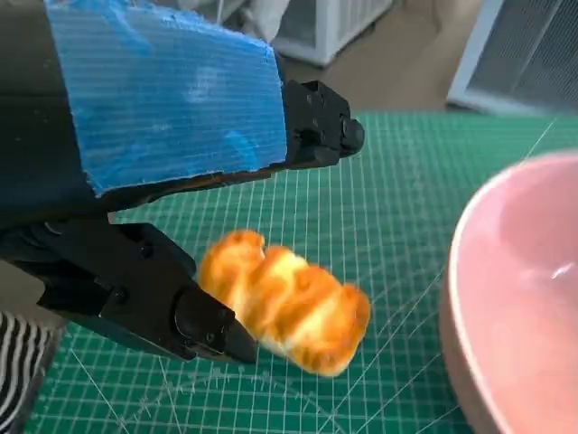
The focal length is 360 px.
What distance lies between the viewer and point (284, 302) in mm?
199

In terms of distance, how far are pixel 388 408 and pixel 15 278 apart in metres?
0.28

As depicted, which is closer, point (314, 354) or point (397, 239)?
point (314, 354)

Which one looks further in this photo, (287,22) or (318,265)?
(287,22)

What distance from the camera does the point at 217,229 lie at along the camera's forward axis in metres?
0.28

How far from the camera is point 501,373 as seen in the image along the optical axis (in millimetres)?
208

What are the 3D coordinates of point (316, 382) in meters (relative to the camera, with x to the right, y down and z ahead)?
(0.018, 0.100, 0.216)

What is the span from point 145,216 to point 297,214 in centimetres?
12.5

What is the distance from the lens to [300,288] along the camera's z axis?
204mm

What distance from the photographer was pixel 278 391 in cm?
21.4

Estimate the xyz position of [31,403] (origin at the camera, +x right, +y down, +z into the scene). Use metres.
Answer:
(-0.156, 0.112, 0.213)

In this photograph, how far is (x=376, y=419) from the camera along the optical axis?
0.669 feet

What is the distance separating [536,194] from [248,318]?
0.578 feet

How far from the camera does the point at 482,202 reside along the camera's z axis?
0.583 ft

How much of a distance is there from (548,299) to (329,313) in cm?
14.7

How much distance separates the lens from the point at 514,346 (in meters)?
0.22

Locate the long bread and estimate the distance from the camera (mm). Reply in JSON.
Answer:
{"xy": [284, 302], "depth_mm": 199}
